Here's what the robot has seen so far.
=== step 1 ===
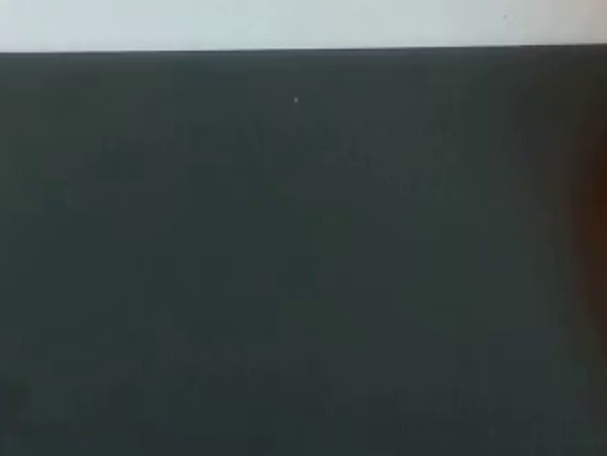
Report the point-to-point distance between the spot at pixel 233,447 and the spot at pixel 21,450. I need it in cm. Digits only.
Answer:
7.1
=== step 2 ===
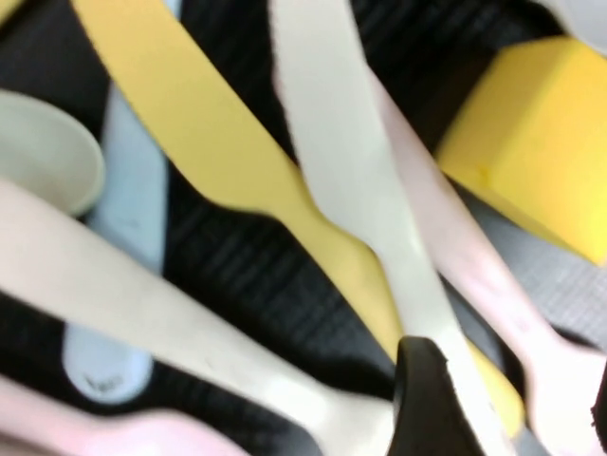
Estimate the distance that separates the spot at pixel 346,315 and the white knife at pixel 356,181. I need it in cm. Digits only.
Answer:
4.0
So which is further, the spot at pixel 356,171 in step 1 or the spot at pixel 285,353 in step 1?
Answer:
spot at pixel 356,171 in step 1
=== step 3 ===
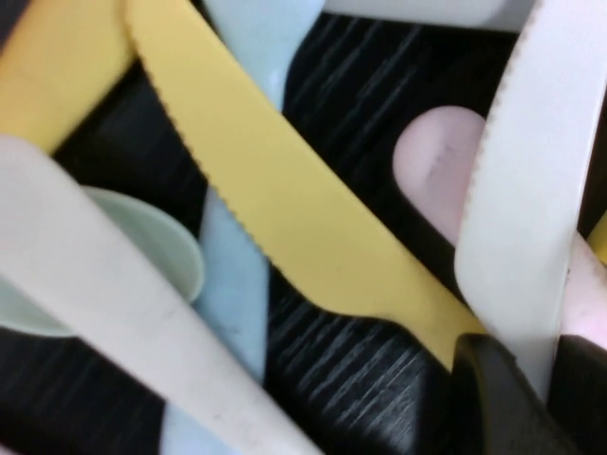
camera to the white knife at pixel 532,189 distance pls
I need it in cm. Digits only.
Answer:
10.2
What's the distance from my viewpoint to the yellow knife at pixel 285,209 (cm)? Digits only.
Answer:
11.5
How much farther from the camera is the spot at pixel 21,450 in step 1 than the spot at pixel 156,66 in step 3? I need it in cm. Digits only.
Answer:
26.5
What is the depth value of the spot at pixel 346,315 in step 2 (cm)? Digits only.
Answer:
15.4
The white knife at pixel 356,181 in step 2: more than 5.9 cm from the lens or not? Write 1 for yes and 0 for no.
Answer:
1
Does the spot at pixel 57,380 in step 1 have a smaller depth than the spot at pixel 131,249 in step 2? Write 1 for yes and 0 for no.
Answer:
0
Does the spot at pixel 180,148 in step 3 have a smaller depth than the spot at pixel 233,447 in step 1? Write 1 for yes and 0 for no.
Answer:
1
